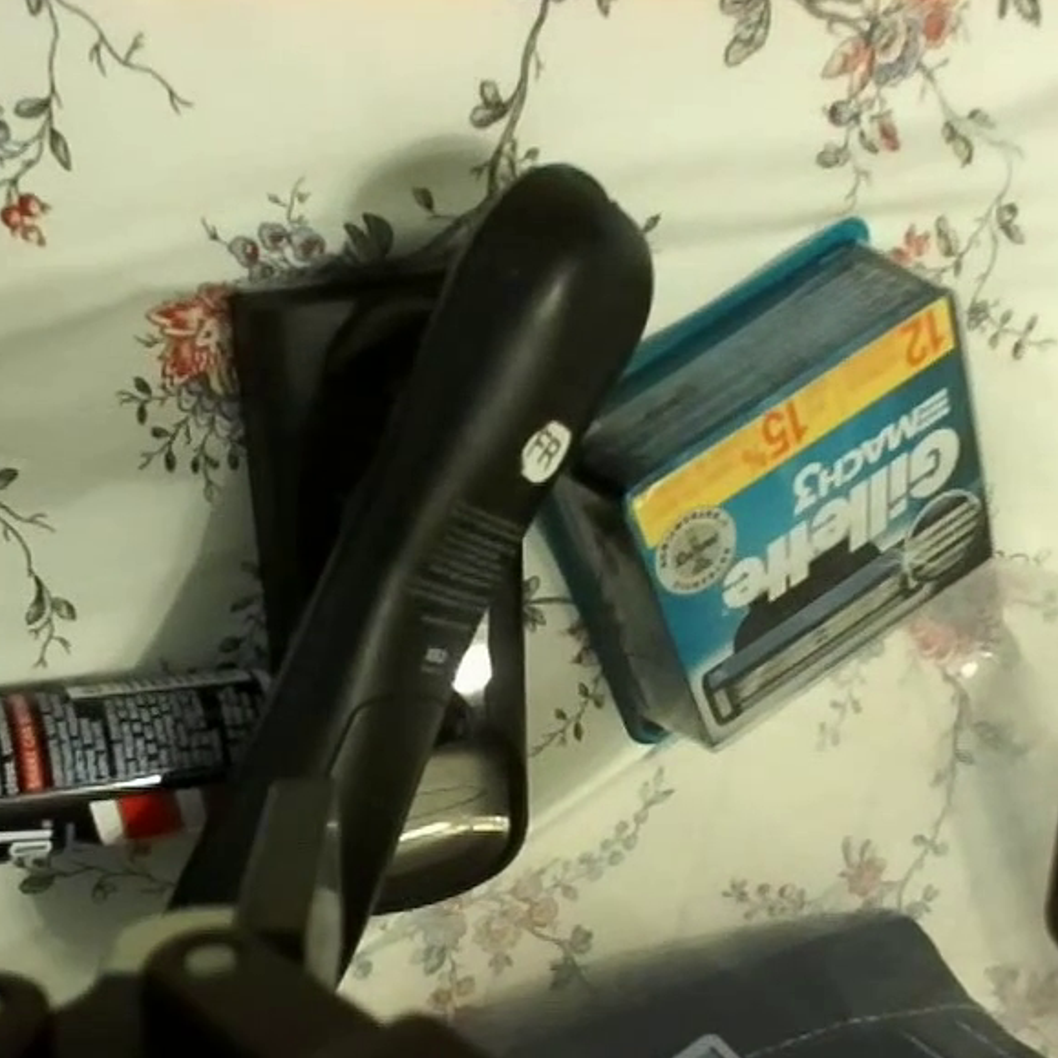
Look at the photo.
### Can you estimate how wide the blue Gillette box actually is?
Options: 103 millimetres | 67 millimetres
103 millimetres

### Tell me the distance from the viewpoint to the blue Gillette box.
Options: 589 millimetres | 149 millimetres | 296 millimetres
296 millimetres

